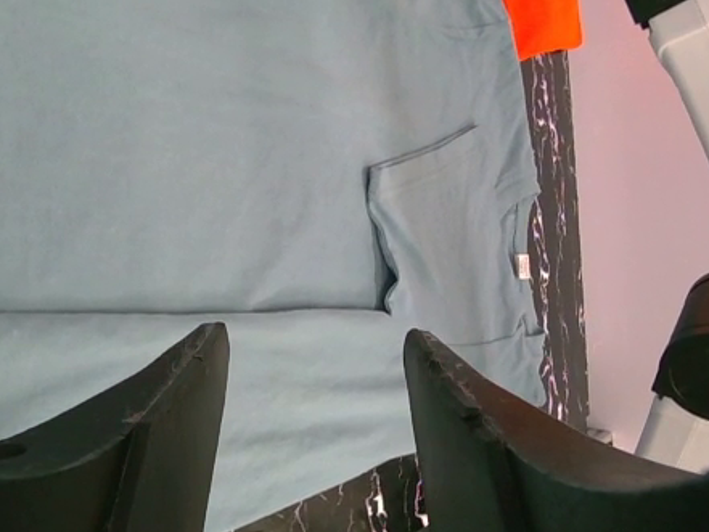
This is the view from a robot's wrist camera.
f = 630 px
> Would you say pixel (457, 66) sits under 100 centimeters away from the camera? Return a boolean.
True
> Depth to pixel (68, 267), please. Answer in cm. Digits only.
28.9
> Give me the direct distance from pixel (327, 184) to pixel (574, 294). Answer in cm. Digits only.
46.5
